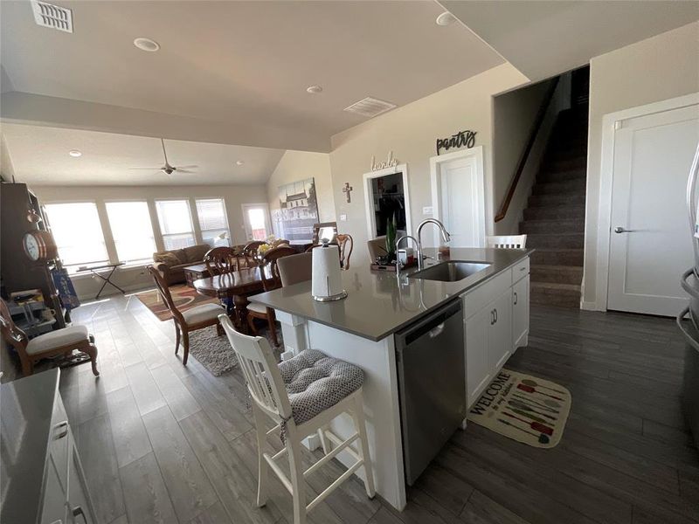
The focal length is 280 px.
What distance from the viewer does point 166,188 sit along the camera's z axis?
769 cm

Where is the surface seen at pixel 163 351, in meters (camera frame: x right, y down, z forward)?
(-2.11, 1.02, 3.22)

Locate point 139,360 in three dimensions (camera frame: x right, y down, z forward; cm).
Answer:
(-226, 106, 305)

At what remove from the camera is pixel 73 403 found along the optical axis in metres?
2.32

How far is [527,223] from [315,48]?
3.72m

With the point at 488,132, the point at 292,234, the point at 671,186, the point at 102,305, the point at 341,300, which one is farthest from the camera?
the point at 292,234

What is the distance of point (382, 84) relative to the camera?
3623mm

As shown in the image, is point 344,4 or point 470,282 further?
point 344,4

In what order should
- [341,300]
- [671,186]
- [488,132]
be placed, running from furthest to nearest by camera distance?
[488,132]
[671,186]
[341,300]

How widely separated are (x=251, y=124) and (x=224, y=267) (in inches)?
95.3

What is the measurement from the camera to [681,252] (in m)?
2.63

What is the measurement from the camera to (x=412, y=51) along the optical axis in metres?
2.93

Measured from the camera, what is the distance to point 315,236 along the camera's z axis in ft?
23.9

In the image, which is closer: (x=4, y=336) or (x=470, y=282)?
(x=470, y=282)

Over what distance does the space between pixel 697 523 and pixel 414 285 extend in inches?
56.4

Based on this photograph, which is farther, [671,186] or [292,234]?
[292,234]

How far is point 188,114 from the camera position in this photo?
3932 mm

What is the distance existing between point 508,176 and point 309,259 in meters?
3.27

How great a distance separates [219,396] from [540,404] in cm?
228

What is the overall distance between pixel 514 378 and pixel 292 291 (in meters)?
1.72

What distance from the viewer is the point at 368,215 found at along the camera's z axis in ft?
17.8

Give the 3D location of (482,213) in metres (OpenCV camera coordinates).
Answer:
(1.83, -0.67, 3.91)

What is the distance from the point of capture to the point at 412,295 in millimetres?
1496
